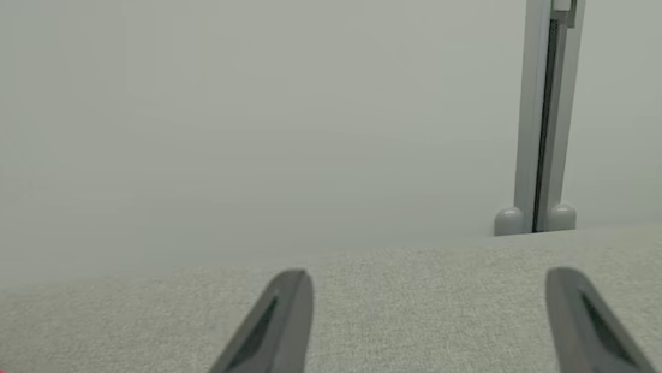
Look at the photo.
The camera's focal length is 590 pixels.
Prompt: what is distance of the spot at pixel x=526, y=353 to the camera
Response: Roughly 12 inches.

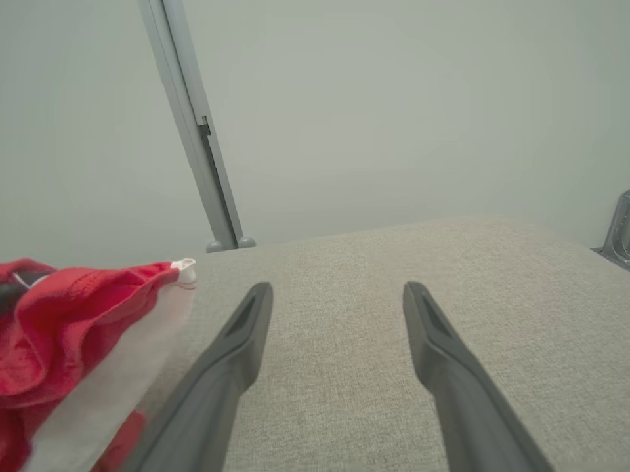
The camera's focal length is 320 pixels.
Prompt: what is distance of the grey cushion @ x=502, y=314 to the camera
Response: Roughly 10 inches.

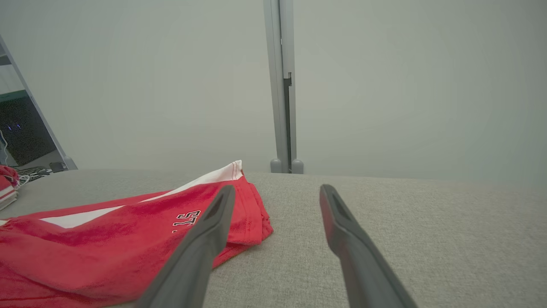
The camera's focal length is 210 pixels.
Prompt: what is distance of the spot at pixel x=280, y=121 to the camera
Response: Roughly 26 inches.

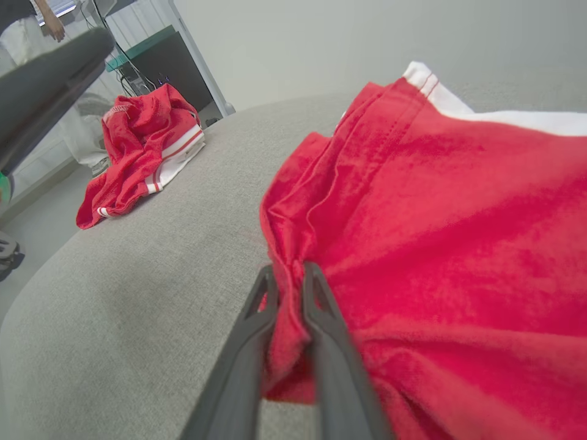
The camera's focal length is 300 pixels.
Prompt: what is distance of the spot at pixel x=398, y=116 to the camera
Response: Roughly 6 inches.

